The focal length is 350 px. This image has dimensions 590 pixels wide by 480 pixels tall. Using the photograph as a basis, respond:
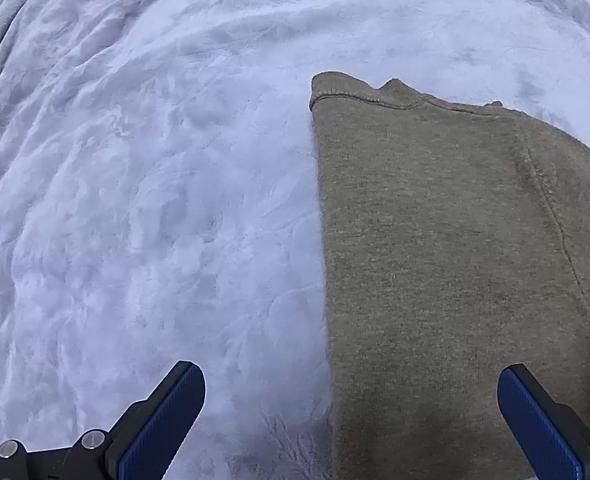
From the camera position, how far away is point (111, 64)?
37.4cm

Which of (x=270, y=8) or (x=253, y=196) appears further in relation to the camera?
(x=270, y=8)

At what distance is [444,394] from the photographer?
0.598ft

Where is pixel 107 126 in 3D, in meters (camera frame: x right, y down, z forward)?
(-0.217, -0.130, 0.348)

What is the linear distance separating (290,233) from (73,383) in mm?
247

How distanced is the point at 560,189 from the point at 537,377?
0.136m

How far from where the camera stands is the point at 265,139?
11.90 inches

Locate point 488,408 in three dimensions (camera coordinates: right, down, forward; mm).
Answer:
(118, 105, 177)

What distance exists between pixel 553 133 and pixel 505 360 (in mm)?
189

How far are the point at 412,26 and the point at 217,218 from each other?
0.283 metres

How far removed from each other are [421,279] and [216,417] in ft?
0.585

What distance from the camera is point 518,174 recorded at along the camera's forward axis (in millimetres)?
216

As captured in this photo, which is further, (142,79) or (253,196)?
(142,79)

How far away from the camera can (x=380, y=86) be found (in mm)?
302

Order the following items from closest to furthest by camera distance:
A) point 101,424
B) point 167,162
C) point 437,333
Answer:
point 437,333, point 101,424, point 167,162

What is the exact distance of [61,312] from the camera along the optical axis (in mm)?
286

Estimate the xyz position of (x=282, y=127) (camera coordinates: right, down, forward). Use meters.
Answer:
(-0.013, -0.100, 0.303)

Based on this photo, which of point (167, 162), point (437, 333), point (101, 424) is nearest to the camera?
point (437, 333)

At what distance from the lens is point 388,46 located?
31.2 cm

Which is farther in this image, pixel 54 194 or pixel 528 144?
pixel 54 194

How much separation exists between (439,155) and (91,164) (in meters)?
0.338

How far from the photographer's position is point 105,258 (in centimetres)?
29.2

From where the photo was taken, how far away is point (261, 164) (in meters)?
0.295
